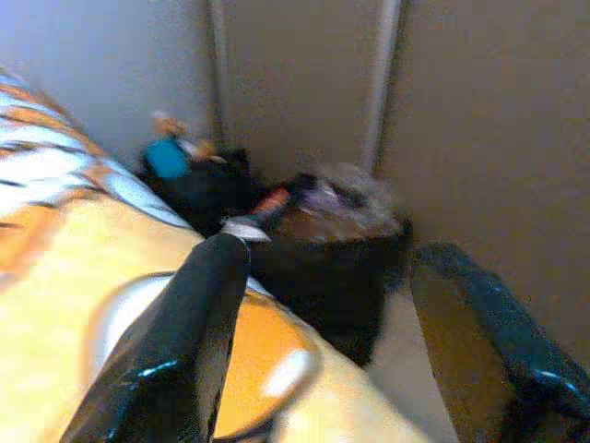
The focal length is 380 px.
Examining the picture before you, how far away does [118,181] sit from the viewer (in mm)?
382

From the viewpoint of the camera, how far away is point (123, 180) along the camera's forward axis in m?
0.39

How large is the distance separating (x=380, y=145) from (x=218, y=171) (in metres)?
0.43

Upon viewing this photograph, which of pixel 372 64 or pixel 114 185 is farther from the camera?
pixel 372 64

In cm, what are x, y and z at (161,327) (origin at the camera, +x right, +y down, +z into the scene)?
(-2.3, 1.8, 6.2)

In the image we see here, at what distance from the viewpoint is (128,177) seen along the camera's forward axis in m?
0.41

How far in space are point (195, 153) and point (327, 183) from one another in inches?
15.50

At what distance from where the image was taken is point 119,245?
0.28 meters

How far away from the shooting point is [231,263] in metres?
0.09

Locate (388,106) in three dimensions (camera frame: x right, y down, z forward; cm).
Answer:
(20.6, -25.9, 84.4)

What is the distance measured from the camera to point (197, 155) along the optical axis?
1.04 meters

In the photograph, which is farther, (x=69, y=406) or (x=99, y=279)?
(x=99, y=279)

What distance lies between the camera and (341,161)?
39.41 inches

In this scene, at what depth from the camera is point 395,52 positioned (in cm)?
78.1

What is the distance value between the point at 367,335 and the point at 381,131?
0.48 m

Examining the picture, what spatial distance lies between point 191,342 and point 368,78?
87.1 centimetres

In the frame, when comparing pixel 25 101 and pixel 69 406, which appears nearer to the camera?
pixel 69 406
